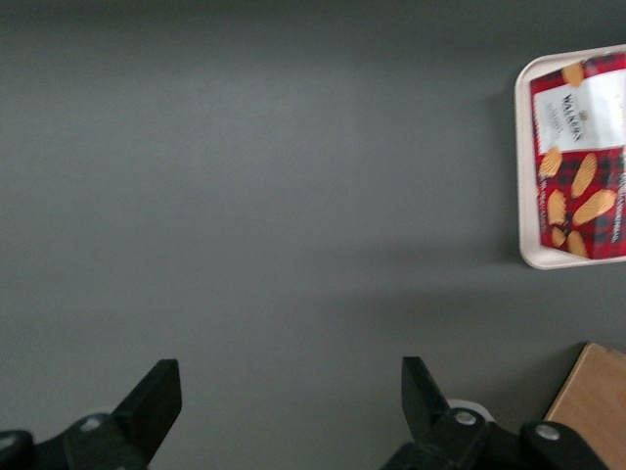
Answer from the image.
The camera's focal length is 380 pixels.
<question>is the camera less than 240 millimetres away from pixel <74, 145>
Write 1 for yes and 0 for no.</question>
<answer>0</answer>
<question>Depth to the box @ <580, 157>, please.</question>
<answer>413 millimetres</answer>
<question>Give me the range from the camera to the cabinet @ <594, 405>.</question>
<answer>475 millimetres</answer>
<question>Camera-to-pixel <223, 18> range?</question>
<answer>470 millimetres</answer>
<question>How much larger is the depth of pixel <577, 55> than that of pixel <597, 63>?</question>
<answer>81 millimetres</answer>
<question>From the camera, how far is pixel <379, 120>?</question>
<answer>484 millimetres</answer>
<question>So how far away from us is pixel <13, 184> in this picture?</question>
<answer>516 millimetres</answer>
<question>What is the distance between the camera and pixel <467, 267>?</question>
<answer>513 millimetres</answer>
